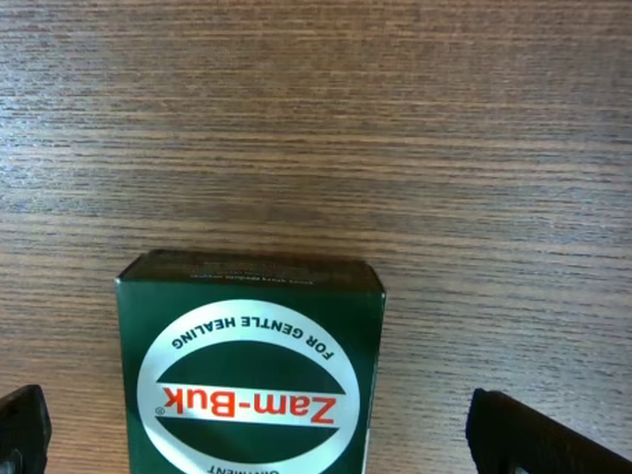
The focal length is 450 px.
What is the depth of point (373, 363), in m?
0.106
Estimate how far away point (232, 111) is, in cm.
12.1
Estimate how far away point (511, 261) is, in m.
0.127
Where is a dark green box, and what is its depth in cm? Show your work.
Pixel: (250, 329)
Edge pixels: (124, 371), (374, 374)
Size in the image = √((374 - 124)² + (374 - 371)²) = 250 px
True size ≈ 6.2 cm
Distance = focal length × true size / size in the image = 450 × 6.2 / 250 = 11.2 cm
